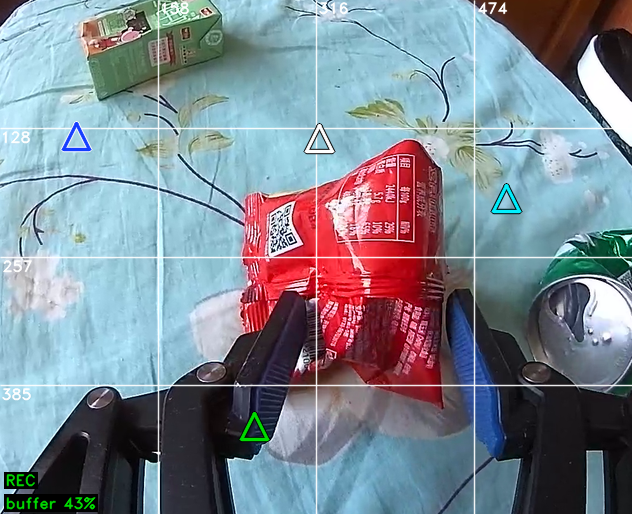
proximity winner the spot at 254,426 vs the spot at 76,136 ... spot at 254,426
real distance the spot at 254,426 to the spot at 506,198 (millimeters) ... 165
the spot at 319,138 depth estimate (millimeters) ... 189
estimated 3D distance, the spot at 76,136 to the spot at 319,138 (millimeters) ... 135
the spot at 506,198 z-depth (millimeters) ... 182
